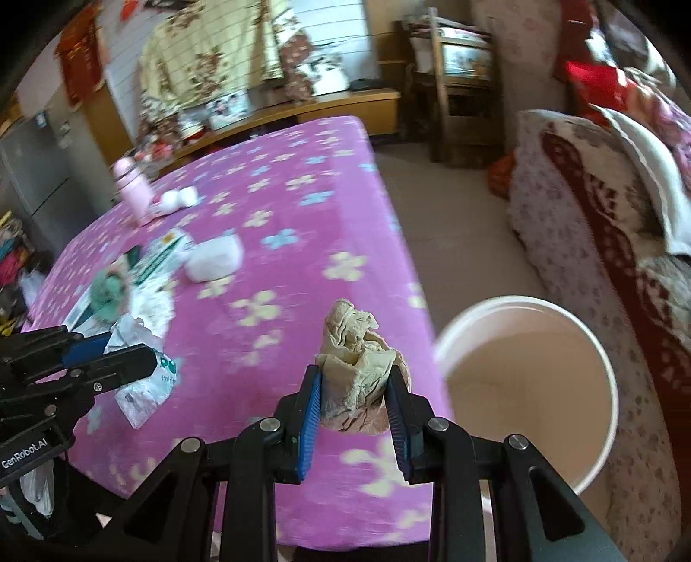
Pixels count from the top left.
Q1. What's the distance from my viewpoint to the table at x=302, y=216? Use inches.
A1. 12.5 in or so.

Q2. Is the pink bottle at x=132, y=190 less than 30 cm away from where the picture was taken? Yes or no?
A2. No.

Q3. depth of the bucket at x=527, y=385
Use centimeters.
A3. I'd estimate 37.8 cm.

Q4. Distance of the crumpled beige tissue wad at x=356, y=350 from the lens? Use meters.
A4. About 0.111 m.

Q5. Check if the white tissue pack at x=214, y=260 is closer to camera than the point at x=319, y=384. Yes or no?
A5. No.

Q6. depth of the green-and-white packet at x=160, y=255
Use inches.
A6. Roughly 10.9 in from the viewpoint.

